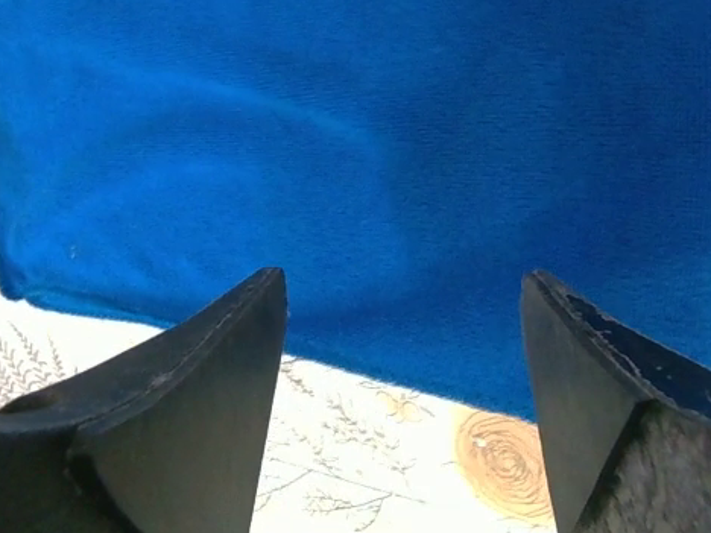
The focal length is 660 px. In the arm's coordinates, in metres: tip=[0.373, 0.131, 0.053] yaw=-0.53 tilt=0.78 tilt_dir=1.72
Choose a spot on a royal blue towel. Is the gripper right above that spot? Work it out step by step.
Royal blue towel: pixel (388, 88)
Spot straight below the gripper: (490, 222)
Error right in the image ≈ -0.032 m
Error up in the image ≈ 0.035 m
Image right, in the arm's axes = (cos(yaw), sin(yaw)) = (cos(-0.53), sin(-0.53)) = (0.863, -0.506)
Image up, in the arm's axes = (-sin(yaw), cos(yaw)) = (0.506, 0.863)
Move = error right * image right + error up * image up = -0.032 * (0.863, -0.506) + 0.035 * (0.506, 0.863) = (-0.010, 0.046) m
Goal = tip + move = (0.373, 0.131) + (-0.010, 0.046) = (0.363, 0.177) m
Length of the move = sqrt((-0.010)^2 + 0.046^2) = 0.047 m
Lined up (within 0.02 m)? 0.047 >= 0.02, so no
